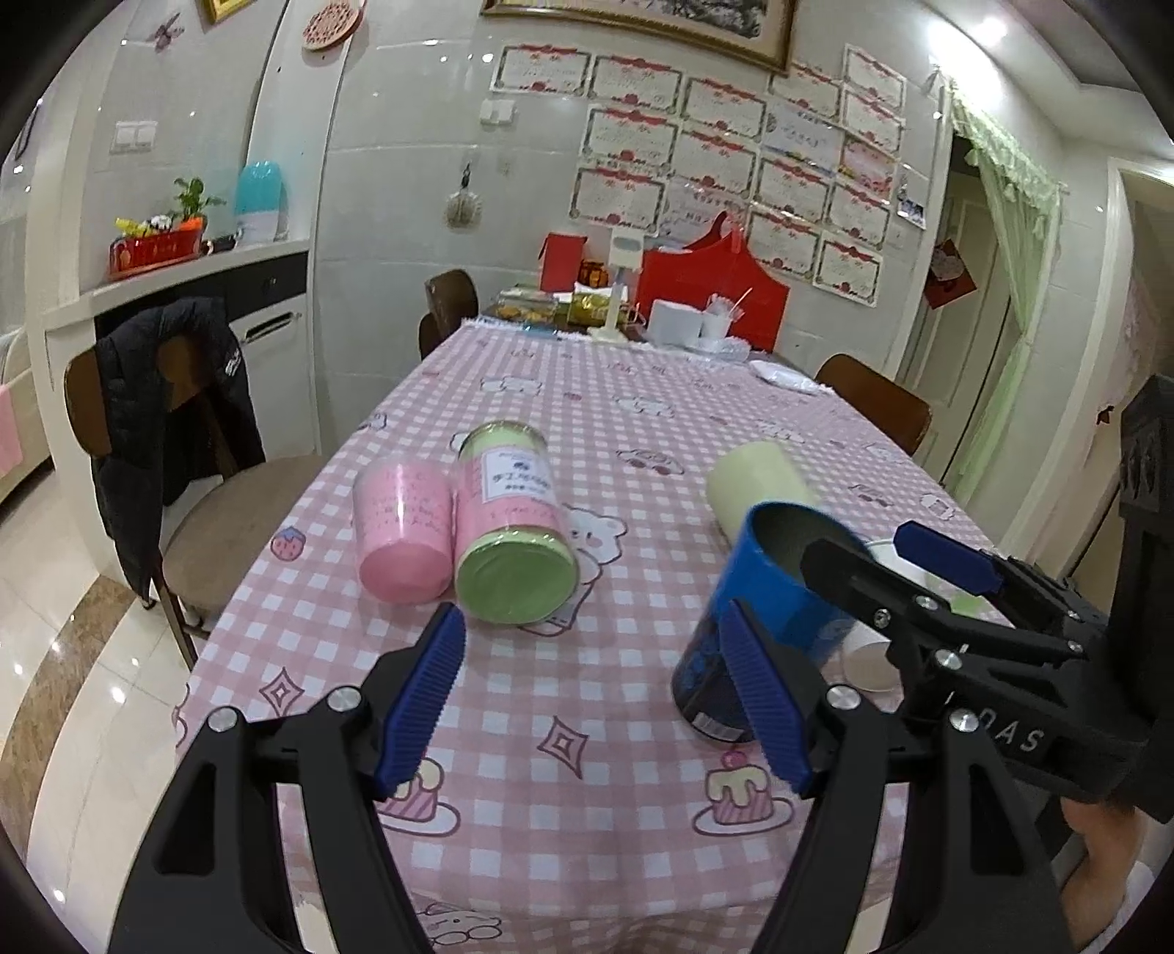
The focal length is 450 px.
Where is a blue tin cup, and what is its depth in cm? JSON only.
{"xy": [764, 574], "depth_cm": 15.2}
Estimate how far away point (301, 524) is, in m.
0.276
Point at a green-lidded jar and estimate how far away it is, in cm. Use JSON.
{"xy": [515, 558], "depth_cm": 22.2}
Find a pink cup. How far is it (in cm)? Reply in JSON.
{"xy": [401, 498], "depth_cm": 23.6}
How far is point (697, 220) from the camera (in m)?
1.173
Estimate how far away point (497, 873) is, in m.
0.129
